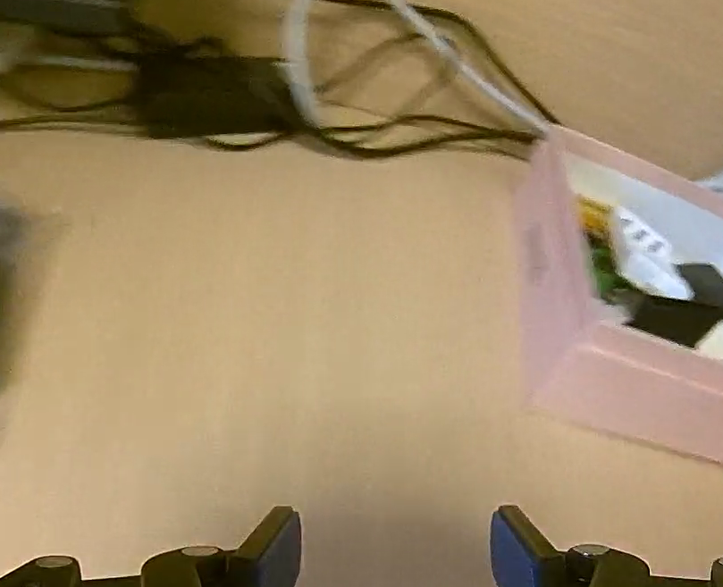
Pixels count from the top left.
Prompt: How far into the scene is pixel x=16, y=417, counting from the camera? (in centimetres)
Response: 23.1 centimetres

Prompt: Checking: how far is the pink box at pixel x=669, y=389 from my camera right now? (in centimetres)
Response: 29.7 centimetres

Prompt: Estimate the distance between the camera and pixel x=366, y=244. (in centimetres)
Response: 37.2 centimetres

Prompt: i need the depth for pixel x=391, y=339
(in centimetres)
Response: 32.5 centimetres

Prompt: Report the point-to-point distance between pixel x=308, y=498 and the pink box at pixel x=669, y=389. (in centimetres)
Response: 17.8 centimetres

Prompt: Quick one: depth of pixel x=30, y=496? (in centimetres)
Response: 21.1 centimetres

Prompt: Pick the nearer of pixel x=577, y=88 and pixel x=308, y=498.
Response: pixel x=308, y=498

Prompt: depth of pixel x=374, y=160
(in centimetres)
Response: 43.9 centimetres

